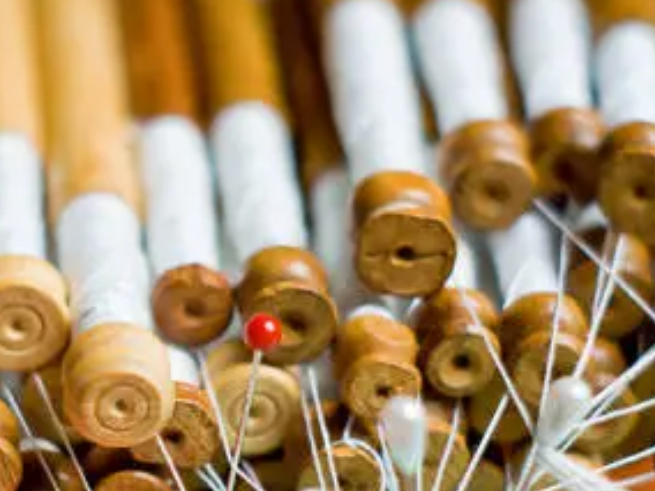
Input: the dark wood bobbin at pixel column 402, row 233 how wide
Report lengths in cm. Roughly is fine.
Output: 1
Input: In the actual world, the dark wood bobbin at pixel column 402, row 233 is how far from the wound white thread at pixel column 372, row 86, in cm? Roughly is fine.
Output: 3
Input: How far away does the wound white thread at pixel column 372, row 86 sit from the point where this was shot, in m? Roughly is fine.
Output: 0.27
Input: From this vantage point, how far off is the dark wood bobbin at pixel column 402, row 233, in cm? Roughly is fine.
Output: 25
